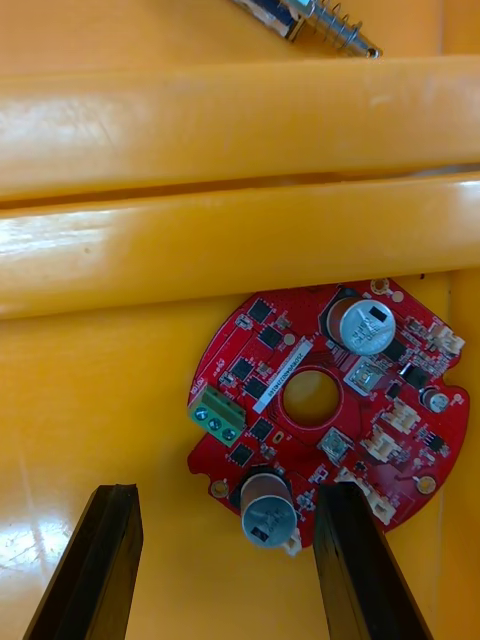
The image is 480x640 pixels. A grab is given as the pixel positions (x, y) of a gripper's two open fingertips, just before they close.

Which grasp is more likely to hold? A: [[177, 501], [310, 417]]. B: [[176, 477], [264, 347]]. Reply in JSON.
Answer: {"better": "B", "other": "slips"}

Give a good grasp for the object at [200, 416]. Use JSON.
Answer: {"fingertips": [[187, 449], [250, 370]]}

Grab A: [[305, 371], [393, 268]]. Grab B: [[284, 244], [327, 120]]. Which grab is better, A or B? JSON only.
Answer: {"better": "A", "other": "misses"}

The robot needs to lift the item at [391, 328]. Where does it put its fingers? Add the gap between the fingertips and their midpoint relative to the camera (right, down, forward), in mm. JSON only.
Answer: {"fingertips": [[336, 385], [369, 262]], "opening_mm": 40, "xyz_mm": [38, 4, 122]}

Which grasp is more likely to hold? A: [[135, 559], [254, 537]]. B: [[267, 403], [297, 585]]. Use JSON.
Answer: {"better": "B", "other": "finger_hits_object"}

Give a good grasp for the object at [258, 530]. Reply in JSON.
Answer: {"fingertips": [[204, 511], [323, 487]]}

